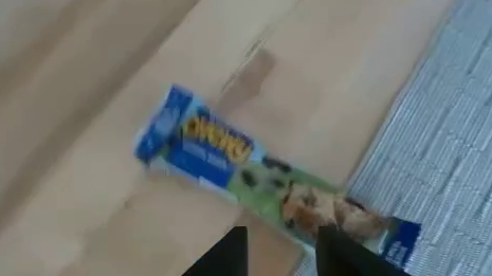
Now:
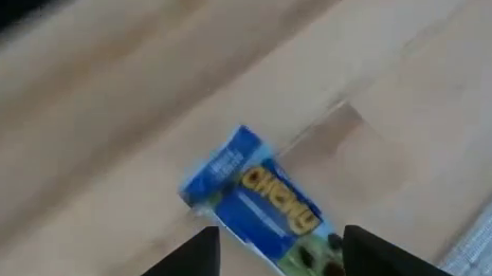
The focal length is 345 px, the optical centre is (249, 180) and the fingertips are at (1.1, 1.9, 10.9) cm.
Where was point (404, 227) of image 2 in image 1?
[324, 141]
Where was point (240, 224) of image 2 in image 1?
[191, 166]
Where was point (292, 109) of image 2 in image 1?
[216, 62]
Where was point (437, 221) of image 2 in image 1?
[351, 131]
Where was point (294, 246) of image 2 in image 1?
[236, 172]
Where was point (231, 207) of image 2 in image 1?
[179, 154]
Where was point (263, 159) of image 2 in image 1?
[198, 109]
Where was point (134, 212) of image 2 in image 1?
[99, 179]
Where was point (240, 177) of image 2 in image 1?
[181, 128]
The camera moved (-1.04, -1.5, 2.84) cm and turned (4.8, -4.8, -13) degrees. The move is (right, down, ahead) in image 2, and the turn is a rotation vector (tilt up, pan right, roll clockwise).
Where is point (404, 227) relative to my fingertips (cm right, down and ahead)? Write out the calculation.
In image 1: (324, 141)
Lens distortion: small
Without the rotation = (324, 141) rotated by (-4.8, 4.8, 13) degrees = (358, 191)
Parallax in x = 358 - 404 = -46 px
Pixels from centre = 358 - 249 = 109 px
Depth = (focal length · move right - pixels from centre · move ahead) / parallax = (345 · (-1.04) - 109 · 2.84) / (-46) = (-358.8 - 309.56) / (-46) = -668.36 / (-46) = 14.5 cm
Right of the camera = (x - centre x) · depth / focal length = (404 - 249) · 14.5 / 345 = 6.5 cm
Down from the camera = (y - centre y) · depth / focal length = (227 - 180) · 14.5 / 345 = 2.0 cm
Offset = (right, down, depth) - fingertips = (6.5, 2.0, 14.5) - (1.1, 1.9, 10.9) = (5.4, 0.1, 3.6) cm
Between the fingers? no
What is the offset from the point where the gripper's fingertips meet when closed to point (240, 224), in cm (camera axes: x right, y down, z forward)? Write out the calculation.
In image 1: (191, 166)
Lens distortion: small
Without the rotation = (191, 166) rotated by (-4.8, 4.8, 13) degrees = (222, 185)
Parallax in y = 185 - 224 = -39 px
Pixels from centre = 185 - 180 = 5 px
Depth = (focal length · move down - pixels from centre · move ahead) / parallax = (345 · (-1.5) - 5 · 2.84) / (-39) = (-517.5 - 14.2) / (-39) = -531.7 / (-39) = 13.6 cm
Right of the camera = (x - centre x) · depth / focal length = (240 - 249) · 13.6 / 345 = -0.4 cm
Down from the camera = (y - centre y) · depth / focal length = (224 - 180) · 13.6 / 345 = 1.7 cm
Offset = (right, down, depth) - fingertips = (-0.4, 1.7, 13.6) - (1.1, 1.9, 10.9) = (-1.5, -0.2, 2.7) cm
Between the fingers? no
